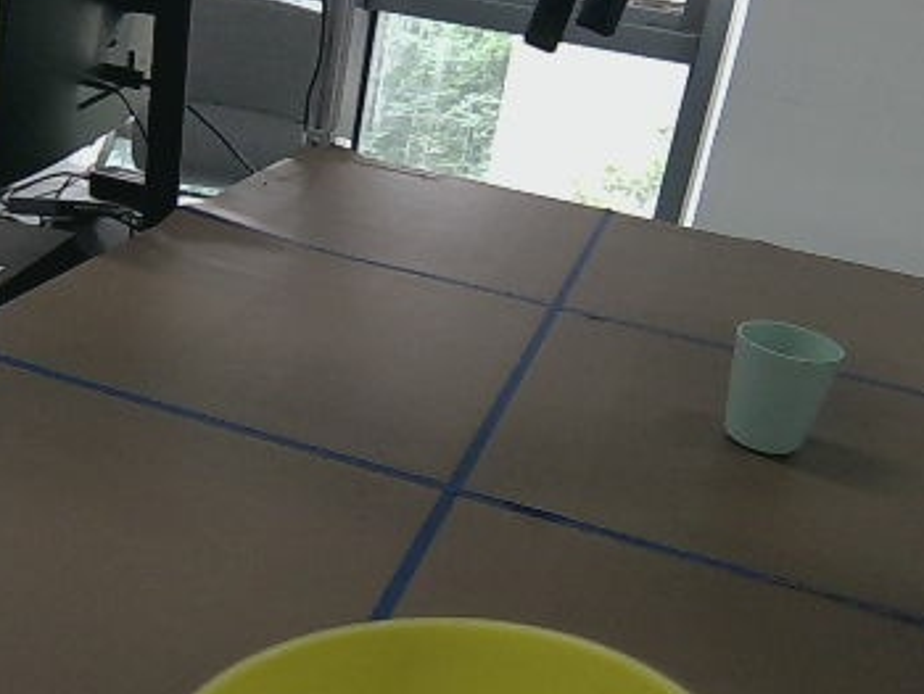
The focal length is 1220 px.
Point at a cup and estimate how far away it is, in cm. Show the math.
Location: (788, 362)
Opposite edges: (729, 380), (825, 396)
Size in pixels = √((825 - 729)² + (396 - 380)²) = 97 px
Real size ≈ 6.8 cm
Distance from the camera = focal length · real size / size in pixels = 1220 · 6.8 / 97 = 85.5 cm
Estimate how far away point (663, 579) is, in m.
0.73
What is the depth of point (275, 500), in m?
0.75
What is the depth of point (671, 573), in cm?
73.8
